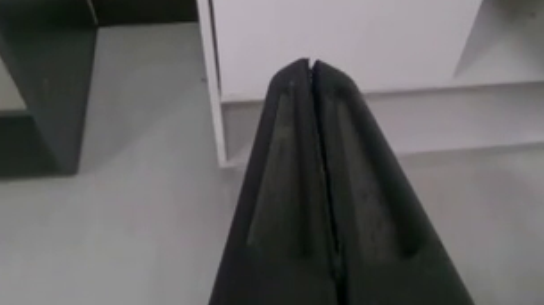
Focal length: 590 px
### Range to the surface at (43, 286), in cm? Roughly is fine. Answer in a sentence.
The surface at (43, 286) lies at roughly 62 cm from the camera.

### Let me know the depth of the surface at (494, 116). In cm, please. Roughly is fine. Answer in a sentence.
Relative to the camera, the surface at (494, 116) sits at a depth of 70 cm.

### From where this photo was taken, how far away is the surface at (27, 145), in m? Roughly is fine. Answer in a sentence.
The surface at (27, 145) lies at roughly 0.66 m from the camera.

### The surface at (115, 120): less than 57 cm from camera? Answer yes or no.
no

